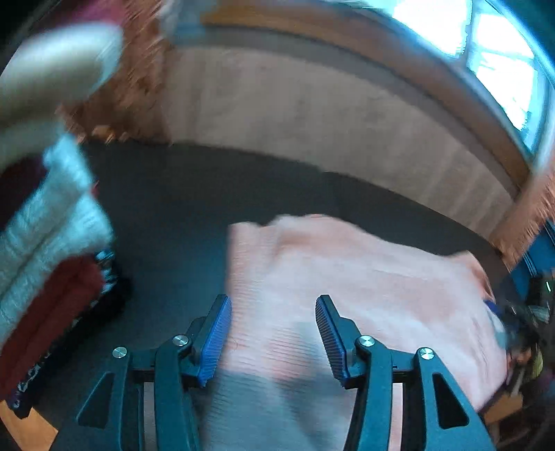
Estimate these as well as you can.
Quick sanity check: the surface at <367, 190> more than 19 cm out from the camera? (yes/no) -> Yes.
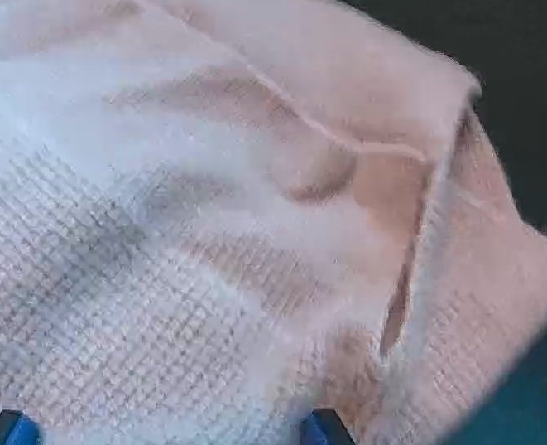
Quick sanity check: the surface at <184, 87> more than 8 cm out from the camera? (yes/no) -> Yes.
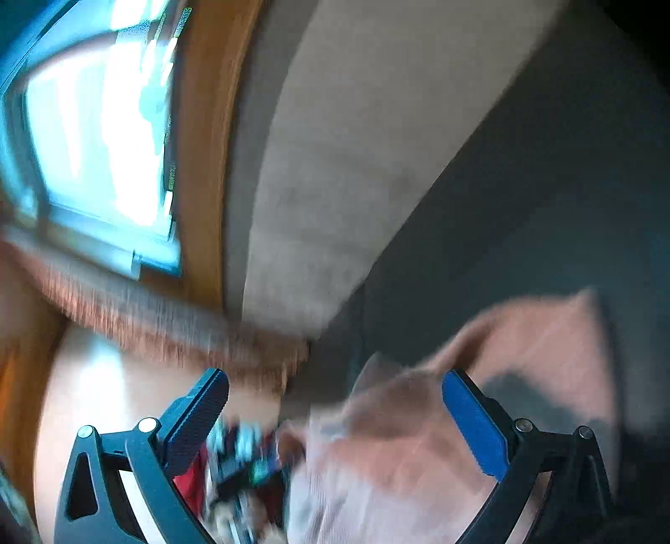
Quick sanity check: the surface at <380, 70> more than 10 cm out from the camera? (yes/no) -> Yes.
